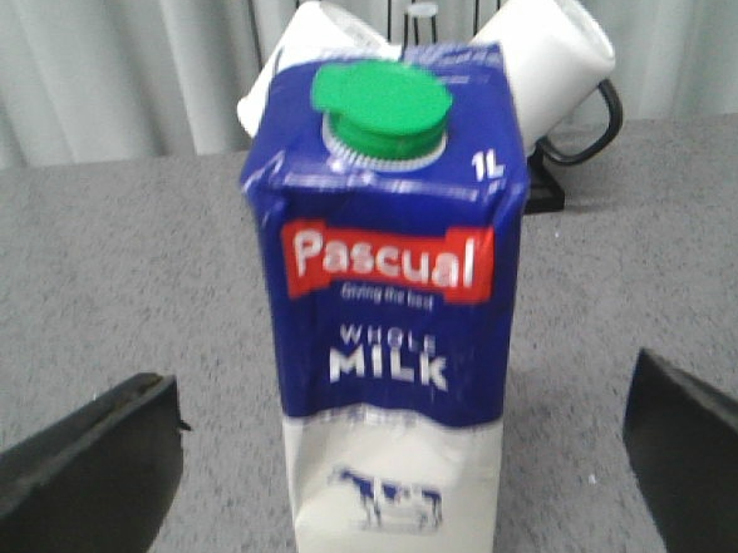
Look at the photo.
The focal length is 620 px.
How far does the hand have to reach forward to get level with the milk carton at (390, 359)? Answer in a sentence. The axial distance from the jaws to the milk carton at (390, 359) is 60 millimetres.
Quick one: lateral offset from the jaws to the milk carton at (390, 359)? Answer in a sentence. In the left-right direction, the milk carton at (390, 359) is displaced from the claw by 2 millimetres left.
